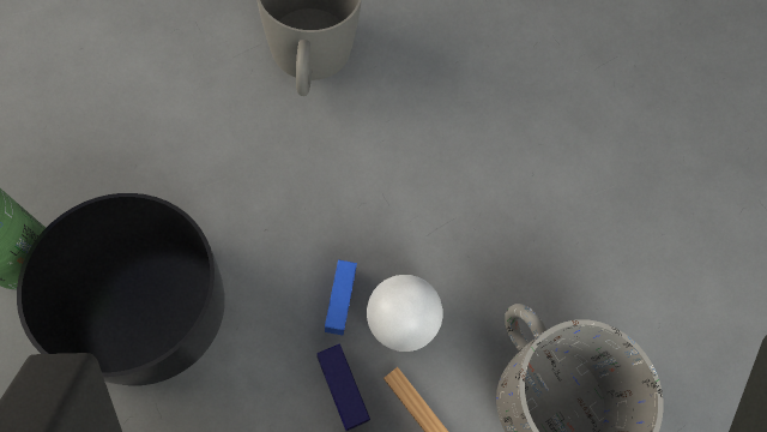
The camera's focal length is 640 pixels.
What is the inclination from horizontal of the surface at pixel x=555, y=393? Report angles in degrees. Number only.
0

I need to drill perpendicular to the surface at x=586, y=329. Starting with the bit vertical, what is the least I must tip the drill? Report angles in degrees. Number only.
87

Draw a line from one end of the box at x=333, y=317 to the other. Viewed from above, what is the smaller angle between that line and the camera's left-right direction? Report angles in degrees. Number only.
80

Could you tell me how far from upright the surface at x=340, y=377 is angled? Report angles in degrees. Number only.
90

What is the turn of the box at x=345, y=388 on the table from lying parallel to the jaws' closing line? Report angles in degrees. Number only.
68

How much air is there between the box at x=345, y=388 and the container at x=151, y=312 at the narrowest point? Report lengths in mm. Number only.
76

